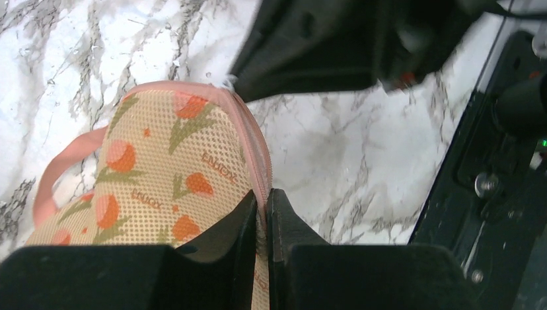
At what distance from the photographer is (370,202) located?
303 mm

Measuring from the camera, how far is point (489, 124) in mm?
313

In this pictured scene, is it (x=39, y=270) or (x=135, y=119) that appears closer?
(x=39, y=270)

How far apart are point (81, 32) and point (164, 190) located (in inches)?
9.82

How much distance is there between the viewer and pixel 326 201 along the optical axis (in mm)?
301

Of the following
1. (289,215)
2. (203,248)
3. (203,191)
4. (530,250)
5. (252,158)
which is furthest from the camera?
(530,250)

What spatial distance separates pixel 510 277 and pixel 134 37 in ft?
1.58

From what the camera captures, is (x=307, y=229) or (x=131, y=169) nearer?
(x=307, y=229)

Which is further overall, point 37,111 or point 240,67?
point 37,111

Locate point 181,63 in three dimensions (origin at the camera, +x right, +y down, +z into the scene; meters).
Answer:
(-0.101, -0.100, 0.315)

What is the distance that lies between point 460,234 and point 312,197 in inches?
6.53

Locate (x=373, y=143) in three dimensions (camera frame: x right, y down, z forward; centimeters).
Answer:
(10.9, -1.2, 31.1)

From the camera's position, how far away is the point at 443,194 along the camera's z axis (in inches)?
12.07

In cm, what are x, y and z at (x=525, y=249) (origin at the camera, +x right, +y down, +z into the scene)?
(27.1, 10.2, 29.8)

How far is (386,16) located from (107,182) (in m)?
0.19

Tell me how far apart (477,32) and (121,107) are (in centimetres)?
38.8

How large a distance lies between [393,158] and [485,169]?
0.336 feet

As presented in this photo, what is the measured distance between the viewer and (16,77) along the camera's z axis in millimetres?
306

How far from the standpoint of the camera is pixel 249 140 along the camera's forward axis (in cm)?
13.6

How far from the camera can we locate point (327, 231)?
0.30 metres

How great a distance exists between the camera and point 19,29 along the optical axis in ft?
1.03

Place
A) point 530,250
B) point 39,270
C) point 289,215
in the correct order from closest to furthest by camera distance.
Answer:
point 39,270 → point 289,215 → point 530,250

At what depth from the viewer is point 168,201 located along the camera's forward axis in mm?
183
